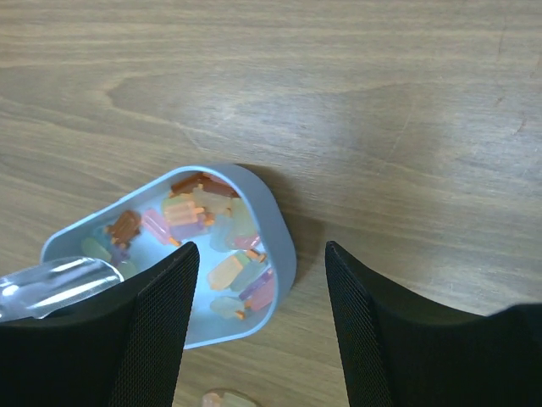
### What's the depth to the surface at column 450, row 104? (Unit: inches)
6.6 in.

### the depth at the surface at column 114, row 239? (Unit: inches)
10.1 in.

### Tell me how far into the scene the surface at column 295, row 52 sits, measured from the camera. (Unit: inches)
7.5 in.

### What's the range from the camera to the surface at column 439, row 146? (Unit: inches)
6.8 in.

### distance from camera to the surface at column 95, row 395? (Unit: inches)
2.7 in.

